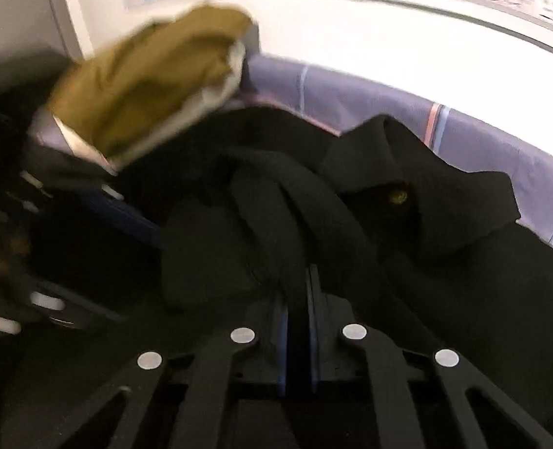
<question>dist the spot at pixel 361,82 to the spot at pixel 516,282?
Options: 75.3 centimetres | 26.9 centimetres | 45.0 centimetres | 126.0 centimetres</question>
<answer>26.9 centimetres</answer>
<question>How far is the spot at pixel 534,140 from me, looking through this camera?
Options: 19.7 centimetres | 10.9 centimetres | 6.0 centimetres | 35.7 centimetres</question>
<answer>19.7 centimetres</answer>
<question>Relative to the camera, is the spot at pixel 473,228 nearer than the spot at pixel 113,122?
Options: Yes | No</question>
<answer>Yes</answer>
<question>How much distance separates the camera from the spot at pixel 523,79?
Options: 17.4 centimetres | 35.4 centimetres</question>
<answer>17.4 centimetres</answer>
